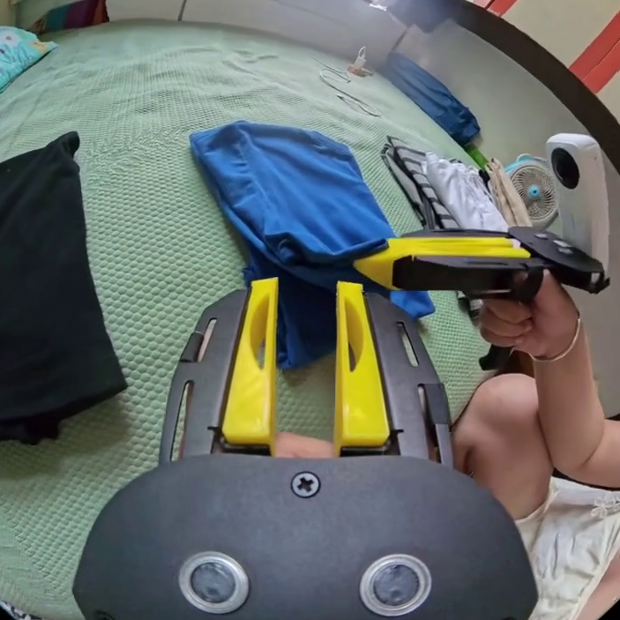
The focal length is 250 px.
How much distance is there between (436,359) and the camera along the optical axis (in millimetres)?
357

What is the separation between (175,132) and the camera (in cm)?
29.5

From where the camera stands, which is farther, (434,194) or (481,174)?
(481,174)

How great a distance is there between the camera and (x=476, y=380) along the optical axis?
1.314 feet

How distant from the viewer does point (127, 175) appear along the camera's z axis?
23.8 centimetres

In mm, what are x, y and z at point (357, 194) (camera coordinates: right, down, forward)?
(81, -196, 389)

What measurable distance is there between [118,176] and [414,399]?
1.238 ft

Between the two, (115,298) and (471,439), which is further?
(471,439)

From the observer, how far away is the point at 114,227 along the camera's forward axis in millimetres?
212

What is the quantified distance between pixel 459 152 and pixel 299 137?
120.4cm

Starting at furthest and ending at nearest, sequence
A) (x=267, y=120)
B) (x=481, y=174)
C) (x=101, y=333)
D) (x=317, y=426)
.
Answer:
(x=481, y=174) > (x=267, y=120) > (x=317, y=426) > (x=101, y=333)

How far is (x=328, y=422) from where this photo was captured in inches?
9.96

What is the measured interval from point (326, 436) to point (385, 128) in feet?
2.755

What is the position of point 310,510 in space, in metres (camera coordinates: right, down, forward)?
(0.000, 0.044, 0.044)

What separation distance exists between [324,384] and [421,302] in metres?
0.206

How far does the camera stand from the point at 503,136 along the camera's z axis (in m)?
1.027

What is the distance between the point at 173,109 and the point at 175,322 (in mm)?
402

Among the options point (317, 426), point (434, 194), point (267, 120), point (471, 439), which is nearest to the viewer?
point (317, 426)

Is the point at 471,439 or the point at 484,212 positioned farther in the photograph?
the point at 484,212

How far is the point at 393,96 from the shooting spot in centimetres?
101.4

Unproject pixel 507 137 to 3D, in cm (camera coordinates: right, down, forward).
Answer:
(123.9, -105.8, 100.6)

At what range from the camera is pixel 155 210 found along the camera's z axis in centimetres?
23.9

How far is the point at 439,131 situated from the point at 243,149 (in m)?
1.349
